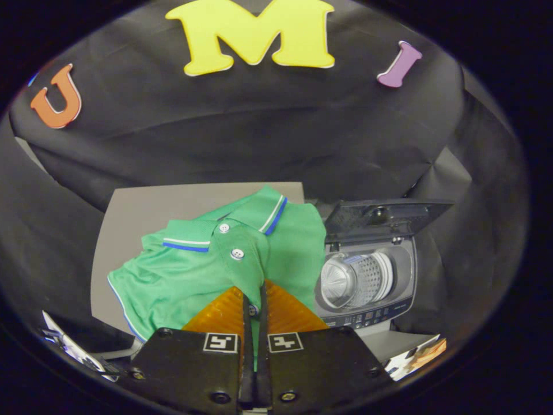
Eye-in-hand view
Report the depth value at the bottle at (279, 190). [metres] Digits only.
not in this picture
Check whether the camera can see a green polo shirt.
yes
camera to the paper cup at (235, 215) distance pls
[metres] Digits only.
can't see any paper cup
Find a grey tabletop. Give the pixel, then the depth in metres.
(143, 204), 0.271 m
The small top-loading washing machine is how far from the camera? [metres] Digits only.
0.551
